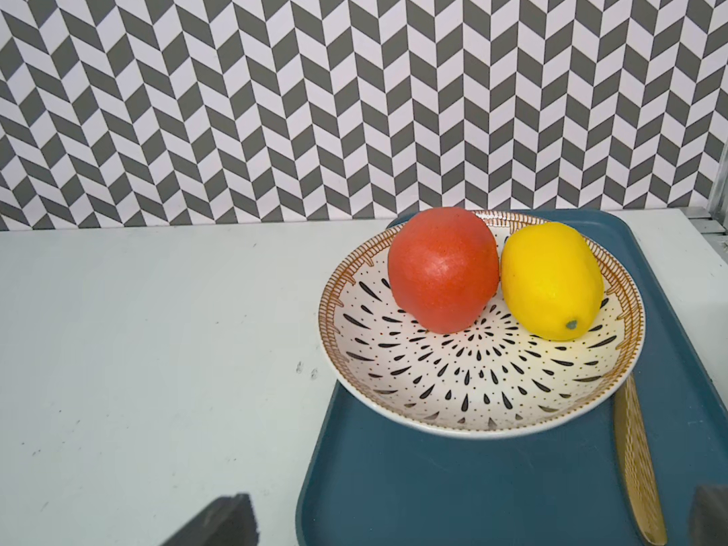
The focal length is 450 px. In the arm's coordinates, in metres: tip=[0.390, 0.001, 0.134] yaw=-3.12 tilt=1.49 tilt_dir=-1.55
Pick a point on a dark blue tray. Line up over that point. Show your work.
Dark blue tray: pixel (459, 512)
Where the gripper would land: below the image
Gap right in the image ≈ 0.013 m
Gap up in the image ≈ 0.065 m
Image right, in the arm's axes = (cos(yaw), sin(yaw)) = (cos(-3.12), sin(-3.12)) = (-1.000, -0.022)
Image up, in the arm's axes = (-sin(yaw), cos(yaw)) = (0.022, -1.000)
Move = gap right * image right + gap up * image up = 0.013 * (-1.000, -0.022) + 0.065 * (0.022, -1.000) = (-0.012, -0.065) m
Goal = tip + move = (0.390, 0.001) + (-0.012, -0.065) = (0.378, -0.064) m
Length of the move = sqrt((-0.012)^2 + (-0.065)^2) = 0.066 m
Lined up already (within 0.02 m)? 0.066 >= 0.02, so no
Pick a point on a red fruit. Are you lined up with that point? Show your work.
Red fruit: pixel (441, 279)
Where the gripper would land: below the image
Gap right in the image ≈ 0.009 m
Gap up in the image ≈ 0.156 m
Image right, in the arm's axes = (cos(yaw), sin(yaw)) = (cos(-3.12), sin(-3.12)) = (-1.000, -0.022)
Image up, in the arm's axes = (-sin(yaw), cos(yaw)) = (0.022, -1.000)
Move = gap right * image right + gap up * image up = 0.009 * (-1.000, -0.022) + 0.156 * (0.022, -1.000) = (-0.006, -0.156) m
Goal = tip + move = (0.390, 0.001) + (-0.006, -0.156) = (0.384, -0.155) m
Length of the move = sqrt((-0.006)^2 + (-0.156)^2) = 0.156 m
Lined up (within 0.02 m)? 0.156 >= 0.02, so no
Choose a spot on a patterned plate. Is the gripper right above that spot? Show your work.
Patterned plate: pixel (479, 378)
Where the gripper would land: below the image
Gap right in the image ≈ 0.030 m
Gap up in the image ≈ 0.122 m
Image right, in the arm's axes = (cos(yaw), sin(yaw)) = (cos(-3.12), sin(-3.12)) = (-1.000, -0.022)
Image up, in the arm's axes = (-sin(yaw), cos(yaw)) = (0.022, -1.000)
Move = gap right * image right + gap up * image up = 0.030 * (-1.000, -0.022) + 0.122 * (0.022, -1.000) = (-0.027, -0.123) m
Goal = tip + move = (0.390, 0.001) + (-0.027, -0.123) = (0.363, -0.122) m
Length of the move = sqrt((-0.027)^2 + (-0.123)^2) = 0.126 m
Lined up (within 0.02 m)? 0.126 >= 0.02, so no
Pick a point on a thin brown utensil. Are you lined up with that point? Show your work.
Thin brown utensil: pixel (637, 458)
Where the gripper would land: below the image
Gap right in the image ≈ 0.102 m
Gap up in the image ≈ 0.083 m
Image right, in the arm's axes = (cos(yaw), sin(yaw)) = (cos(-3.12), sin(-3.12)) = (-1.000, -0.022)
Image up, in the arm's axes = (-sin(yaw), cos(yaw)) = (0.022, -1.000)
Move = gap right * image right + gap up * image up = 0.102 * (-1.000, -0.022) + 0.083 * (0.022, -1.000) = (-0.100, -0.085) m
Goal = tip + move = (0.390, 0.001) + (-0.100, -0.085) = (0.290, -0.084) m
Length of the move = sqrt((-0.100)^2 + (-0.085)^2) = 0.131 m
Lined up (within 0.02 m)? 0.131 >= 0.02, so no
